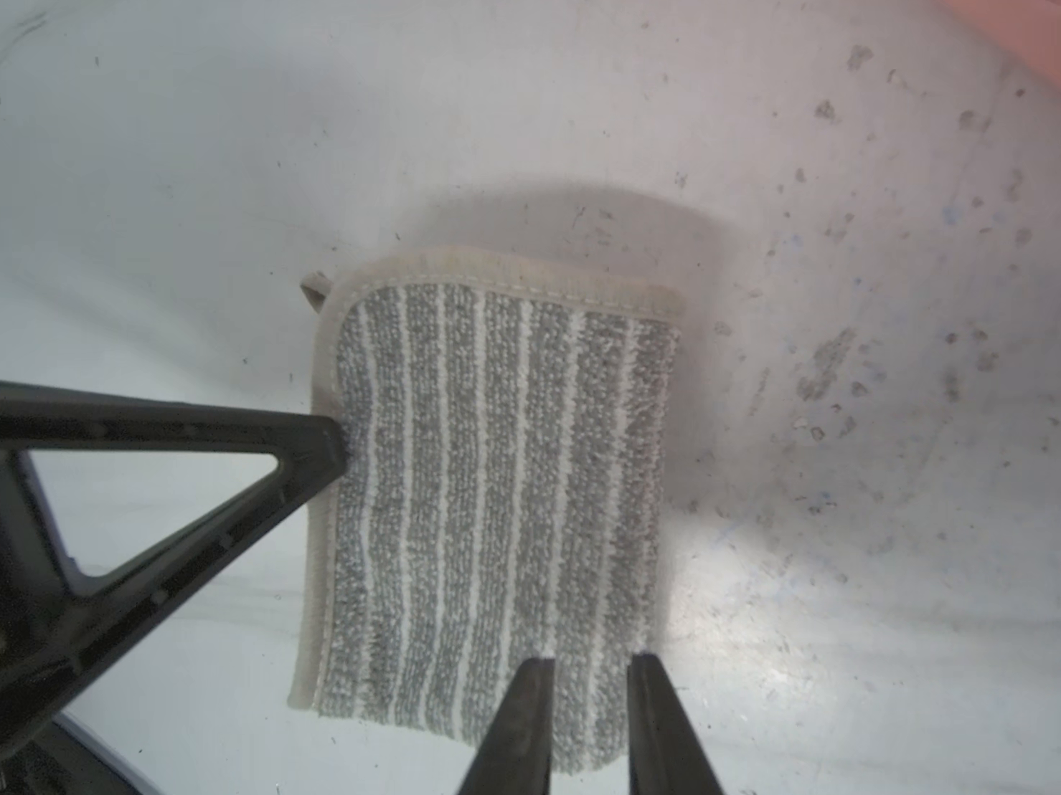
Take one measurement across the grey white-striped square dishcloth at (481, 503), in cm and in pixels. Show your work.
True size ≈ 13.8 cm
Edges: (461, 740), (504, 255)
Size in pixels = √((504 − 461)² + (740 − 255)²) = 487 px
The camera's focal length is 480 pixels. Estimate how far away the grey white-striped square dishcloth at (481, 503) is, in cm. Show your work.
Distance = focal length × true size ÷ size in pixels = 480 × 13.8 ÷ 487 = 13.6 cm
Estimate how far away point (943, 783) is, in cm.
13.3
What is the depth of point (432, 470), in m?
0.14
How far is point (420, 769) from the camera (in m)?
0.18
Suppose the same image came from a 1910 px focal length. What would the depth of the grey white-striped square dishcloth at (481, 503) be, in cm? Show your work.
Distance = focal length × true size ÷ size in pixels = 1910 × 13.8 ÷ 487 = 54.1 cm
